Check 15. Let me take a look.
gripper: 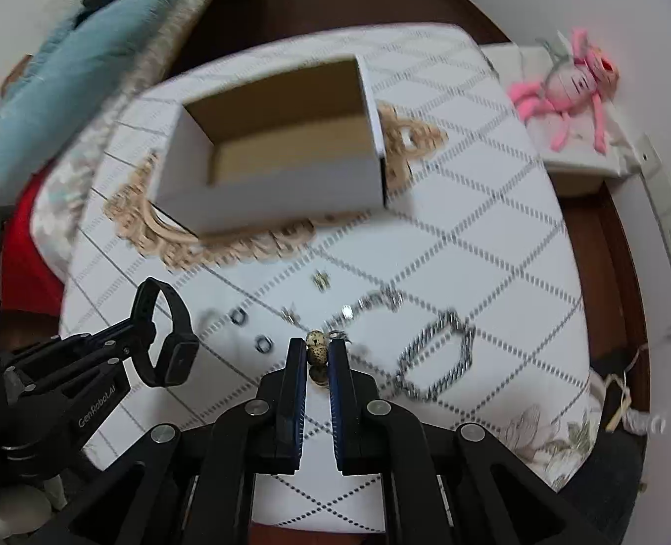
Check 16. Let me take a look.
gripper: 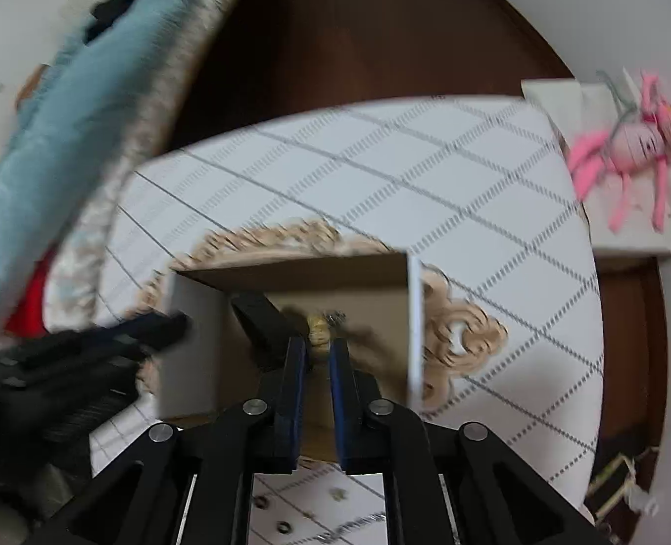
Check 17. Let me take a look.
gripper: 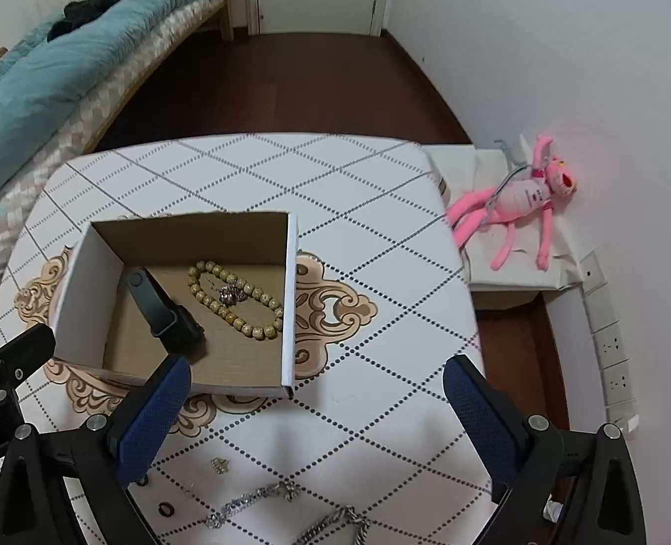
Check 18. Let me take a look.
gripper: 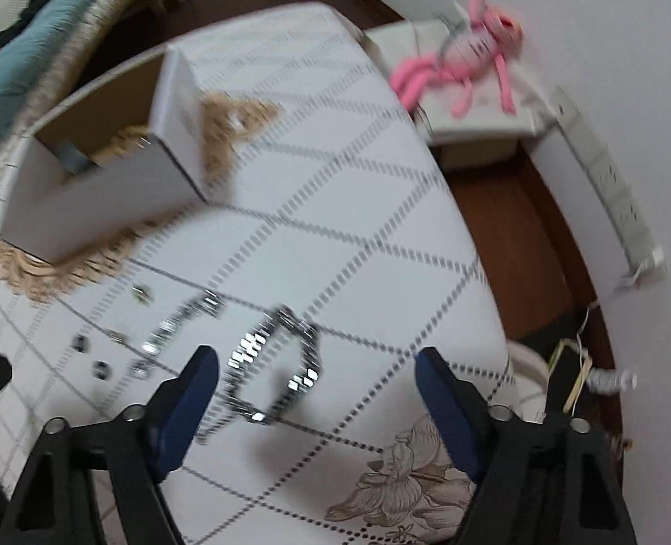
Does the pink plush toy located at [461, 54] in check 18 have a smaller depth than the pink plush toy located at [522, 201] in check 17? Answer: Yes.
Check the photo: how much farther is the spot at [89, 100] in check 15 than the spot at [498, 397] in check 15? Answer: Around 16.2 cm.
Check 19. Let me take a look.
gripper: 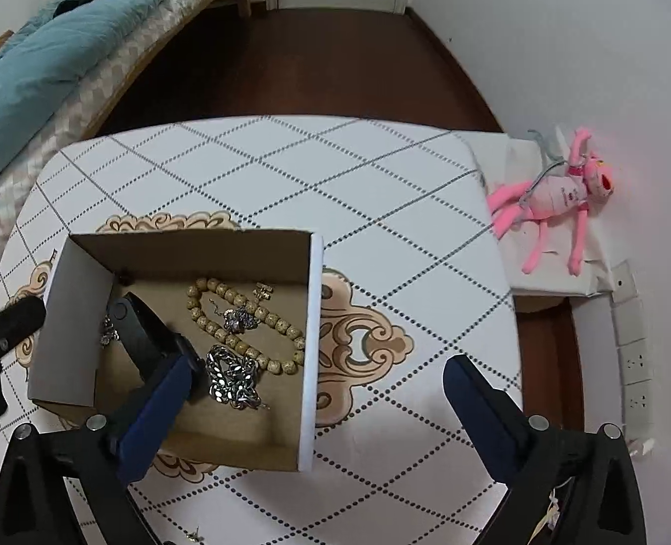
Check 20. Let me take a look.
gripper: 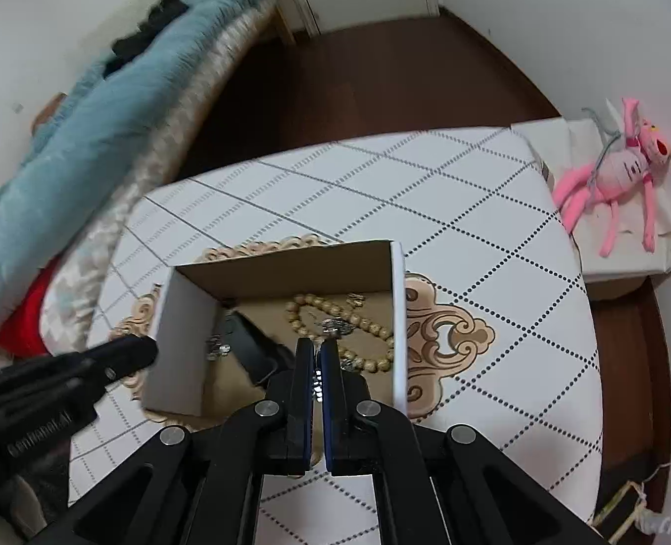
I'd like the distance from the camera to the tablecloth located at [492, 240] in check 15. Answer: Around 21.5 cm.
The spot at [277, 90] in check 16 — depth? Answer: Around 94.2 cm.
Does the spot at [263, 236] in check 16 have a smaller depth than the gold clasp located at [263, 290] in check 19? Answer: No.
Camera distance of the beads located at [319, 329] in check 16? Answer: Around 21.6 cm.
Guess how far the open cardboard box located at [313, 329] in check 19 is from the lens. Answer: Around 13.4 cm.
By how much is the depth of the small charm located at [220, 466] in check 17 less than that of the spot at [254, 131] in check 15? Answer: 10.6 cm.
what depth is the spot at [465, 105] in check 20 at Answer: Around 93.1 cm.
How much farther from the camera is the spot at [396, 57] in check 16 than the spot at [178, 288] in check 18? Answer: 67.6 cm.
